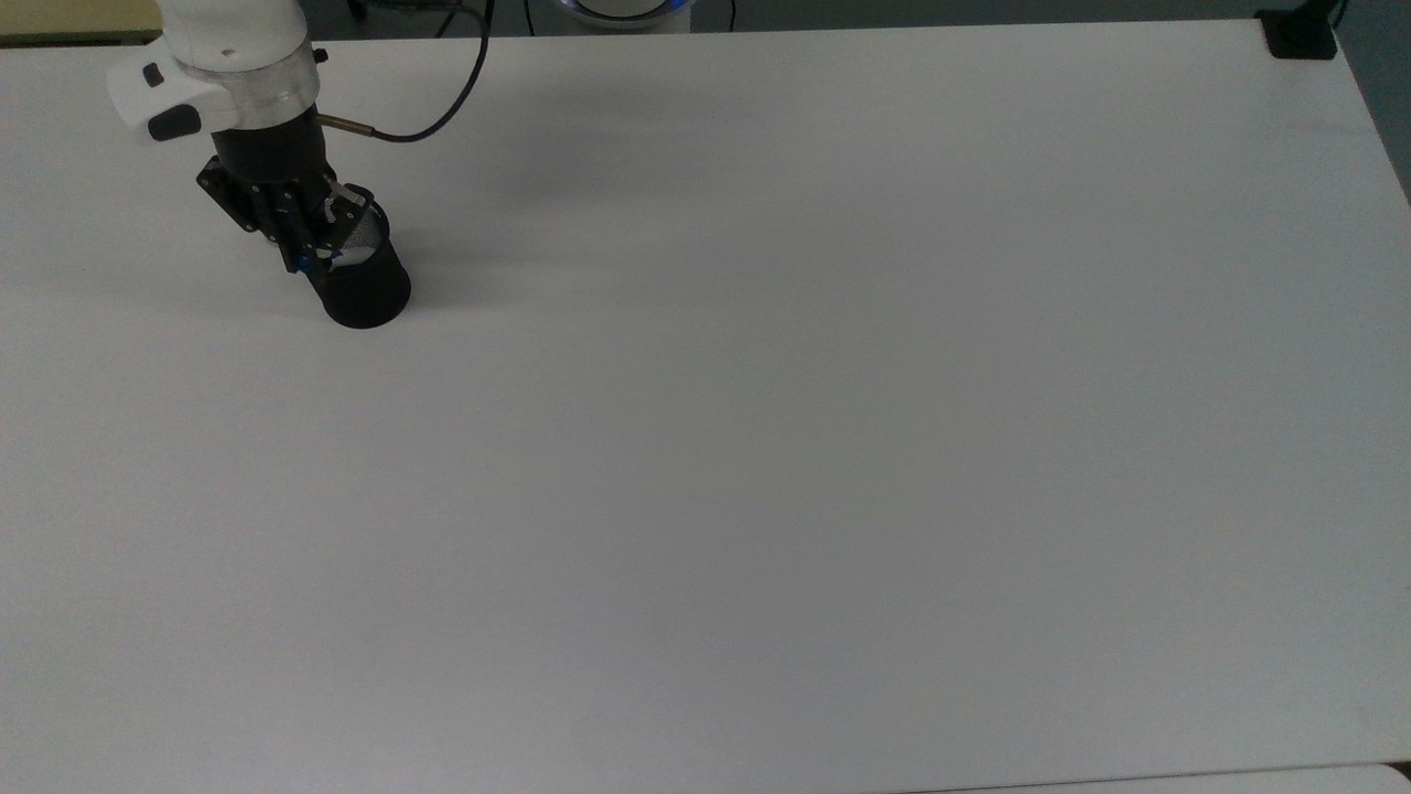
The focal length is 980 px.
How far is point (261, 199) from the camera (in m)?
0.74
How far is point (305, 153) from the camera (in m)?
0.70
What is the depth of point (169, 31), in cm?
61.0
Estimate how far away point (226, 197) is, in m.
0.76
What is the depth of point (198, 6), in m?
0.58
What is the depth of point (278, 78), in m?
0.64
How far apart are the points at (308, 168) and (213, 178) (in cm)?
9.5
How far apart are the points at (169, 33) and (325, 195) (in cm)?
15.7
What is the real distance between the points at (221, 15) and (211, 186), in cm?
20.0
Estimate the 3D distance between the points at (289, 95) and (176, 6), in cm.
8.5
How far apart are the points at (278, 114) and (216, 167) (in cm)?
12.6
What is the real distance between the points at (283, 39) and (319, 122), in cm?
8.9
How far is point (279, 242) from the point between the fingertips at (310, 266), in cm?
4.0
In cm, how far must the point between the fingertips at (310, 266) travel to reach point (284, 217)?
5.0
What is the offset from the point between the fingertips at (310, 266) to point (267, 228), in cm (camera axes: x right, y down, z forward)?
-1.5, -2.3, -4.8
